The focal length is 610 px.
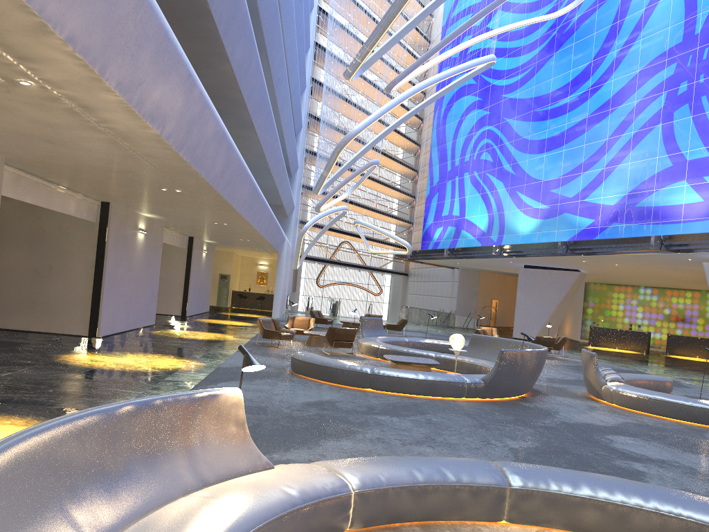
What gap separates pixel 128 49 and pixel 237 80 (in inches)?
305

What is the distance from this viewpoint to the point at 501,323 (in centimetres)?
5042

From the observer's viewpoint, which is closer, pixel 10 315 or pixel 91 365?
pixel 91 365

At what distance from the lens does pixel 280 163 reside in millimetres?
24203

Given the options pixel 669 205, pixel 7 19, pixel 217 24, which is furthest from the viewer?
pixel 669 205

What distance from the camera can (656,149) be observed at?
23981 mm

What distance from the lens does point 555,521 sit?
16.1 ft

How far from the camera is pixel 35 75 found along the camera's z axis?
5.52 metres

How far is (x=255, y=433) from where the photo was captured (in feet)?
23.7

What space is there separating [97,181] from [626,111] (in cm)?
2193

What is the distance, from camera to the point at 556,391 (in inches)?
532

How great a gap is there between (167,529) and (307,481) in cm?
127

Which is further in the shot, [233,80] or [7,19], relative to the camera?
[233,80]

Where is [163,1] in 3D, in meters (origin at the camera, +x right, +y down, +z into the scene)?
(-3.51, -5.22, 11.24)

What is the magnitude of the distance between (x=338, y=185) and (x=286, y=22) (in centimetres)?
912

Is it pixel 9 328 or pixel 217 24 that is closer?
pixel 217 24

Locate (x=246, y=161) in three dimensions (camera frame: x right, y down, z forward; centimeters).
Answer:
(-451, -523, 2552)

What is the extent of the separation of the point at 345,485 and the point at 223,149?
750 centimetres

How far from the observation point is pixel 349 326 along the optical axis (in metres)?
27.1

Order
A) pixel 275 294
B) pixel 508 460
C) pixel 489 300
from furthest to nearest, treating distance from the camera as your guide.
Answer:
pixel 489 300
pixel 275 294
pixel 508 460

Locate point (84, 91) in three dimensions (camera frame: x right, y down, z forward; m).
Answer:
(-2.59, -1.88, 5.88)

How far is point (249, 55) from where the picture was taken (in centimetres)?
1282

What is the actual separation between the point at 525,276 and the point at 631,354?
23.1 feet
